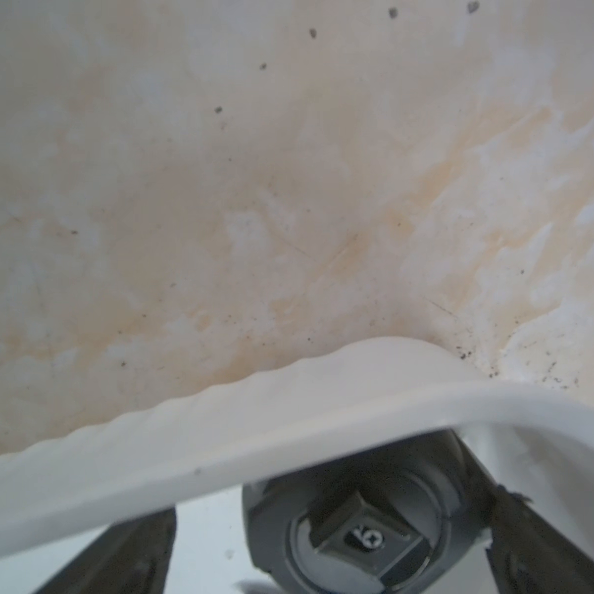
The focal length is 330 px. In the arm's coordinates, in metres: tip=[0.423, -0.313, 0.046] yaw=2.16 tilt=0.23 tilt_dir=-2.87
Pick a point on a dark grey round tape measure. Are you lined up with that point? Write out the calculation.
Dark grey round tape measure: pixel (366, 520)
Spot straight below the gripper: (318, 503)
Offset right in the image ~ 0.011 m
Offset up in the image ~ 0.007 m, after correcting for the viewing angle (in raw pixels, the point is below the landing spot)
Image right, in the arm's axes = (cos(yaw), sin(yaw)) = (cos(2.16), sin(2.16)) = (-0.556, 0.831)
Image up, in the arm's axes = (-sin(yaw), cos(yaw)) = (-0.831, -0.556)
Move = offset right * image right + offset up * image up = 0.011 * (-0.556, 0.831) + 0.007 * (-0.831, -0.556) = (-0.012, 0.005) m
Target = tip + move = (0.423, -0.313) + (-0.012, 0.005) = (0.411, -0.308) m
Distance to move = sqrt((-0.012)**2 + 0.005**2) = 0.013 m
Lined up (within 0.02 m)? 0.013 < 0.02, so yes
